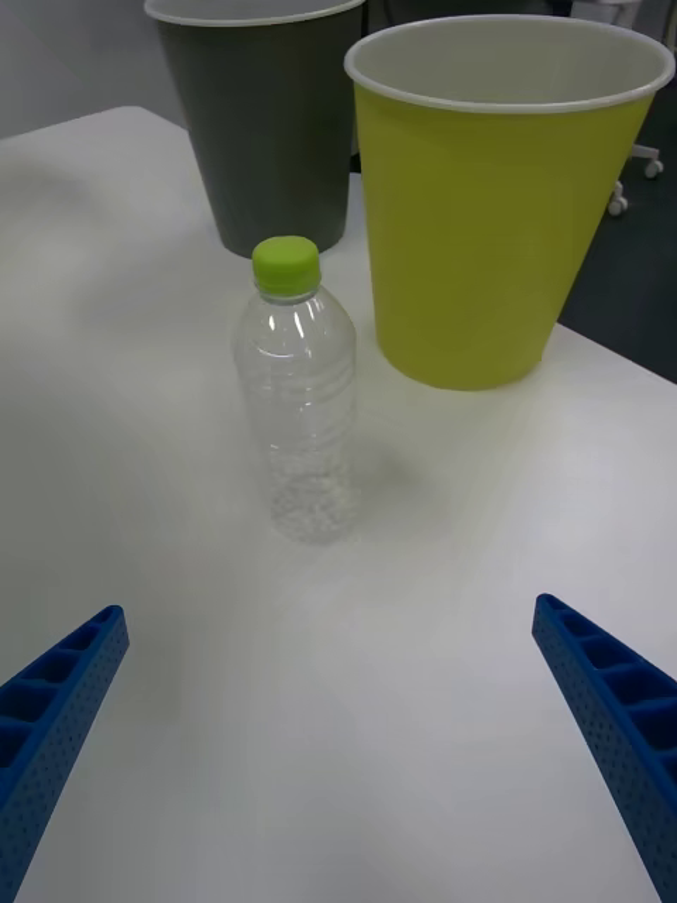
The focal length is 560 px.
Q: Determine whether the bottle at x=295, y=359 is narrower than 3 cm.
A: No
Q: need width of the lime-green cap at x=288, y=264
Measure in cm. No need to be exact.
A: 3 cm
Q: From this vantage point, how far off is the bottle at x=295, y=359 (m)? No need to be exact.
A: 0.27 m
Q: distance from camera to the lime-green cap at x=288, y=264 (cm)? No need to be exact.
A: 25 cm
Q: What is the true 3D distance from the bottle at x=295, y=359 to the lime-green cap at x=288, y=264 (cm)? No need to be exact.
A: 5 cm
